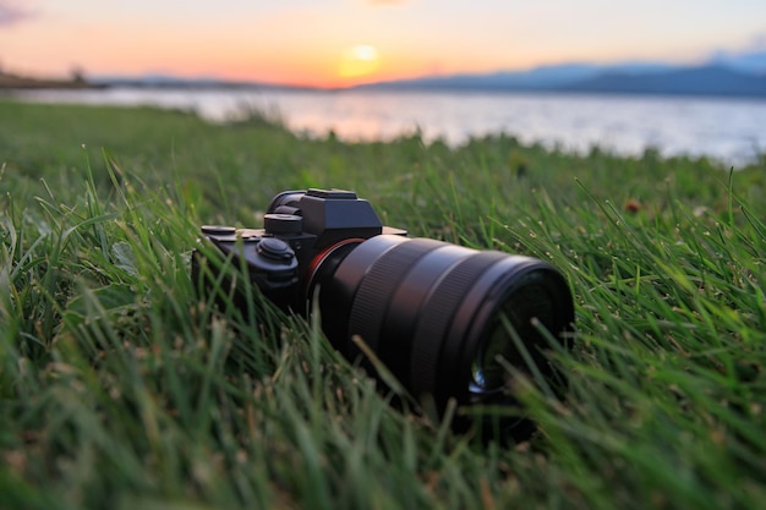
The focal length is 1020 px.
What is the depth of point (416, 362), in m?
0.443
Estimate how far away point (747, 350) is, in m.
0.441
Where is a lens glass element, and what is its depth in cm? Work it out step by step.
Location: (503, 338)
Edges: (476, 394), (541, 285)
Size in pixels = sqrt((541 - 476)**2 + (394 - 285)**2) = 127 px
True size ~ 5.7 cm
Depth = focal length * true size / size in pixels = 1020 * 5.7 / 127 = 45.8 cm
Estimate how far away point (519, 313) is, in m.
0.460
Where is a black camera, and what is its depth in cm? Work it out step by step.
Location: (405, 300)
Edges: (203, 226), (556, 373)
Size in pixels = sqrt((556 - 203)**2 + (373 - 226)**2) = 382 px
True size ~ 17.4 cm
Depth = focal length * true size / size in pixels = 1020 * 17.4 / 382 = 46.5 cm
